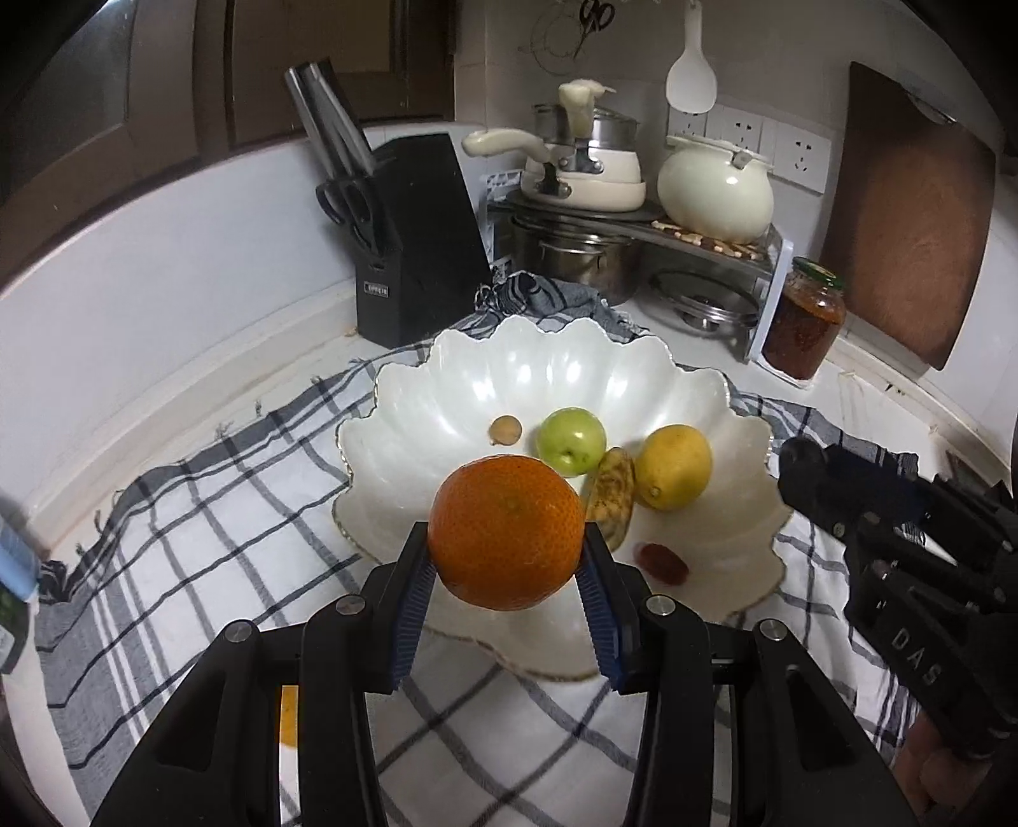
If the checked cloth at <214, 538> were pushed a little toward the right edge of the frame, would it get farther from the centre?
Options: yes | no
no
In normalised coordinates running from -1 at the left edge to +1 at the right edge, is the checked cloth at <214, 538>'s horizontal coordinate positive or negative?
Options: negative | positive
negative
